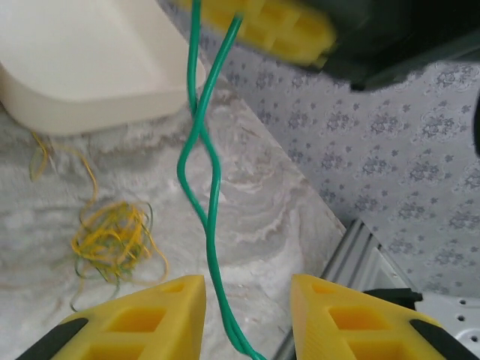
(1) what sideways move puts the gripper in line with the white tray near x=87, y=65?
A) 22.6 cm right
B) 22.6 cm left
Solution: B
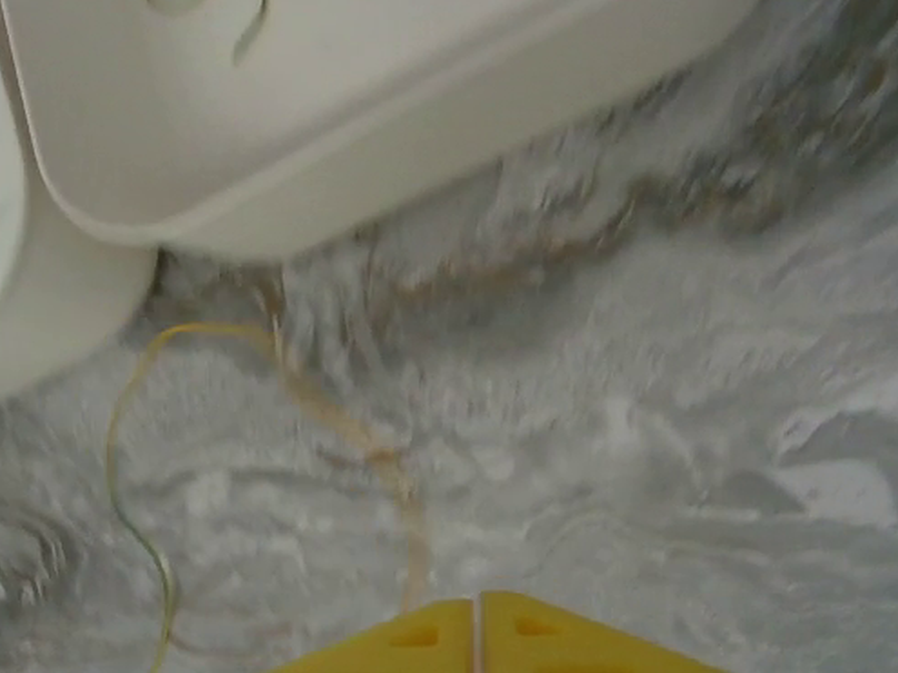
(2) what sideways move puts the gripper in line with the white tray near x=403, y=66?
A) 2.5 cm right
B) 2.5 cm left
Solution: B
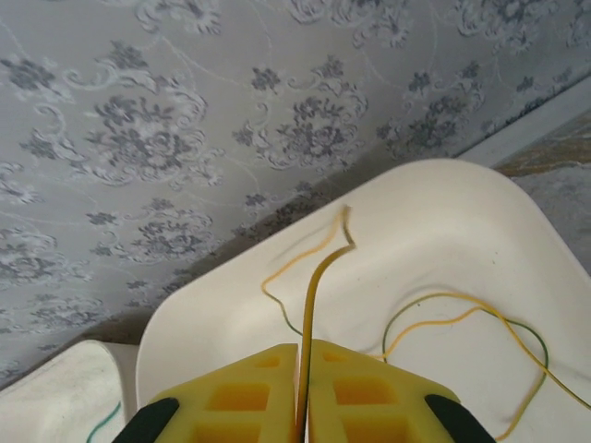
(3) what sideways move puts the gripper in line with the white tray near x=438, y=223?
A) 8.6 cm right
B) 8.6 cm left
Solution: A
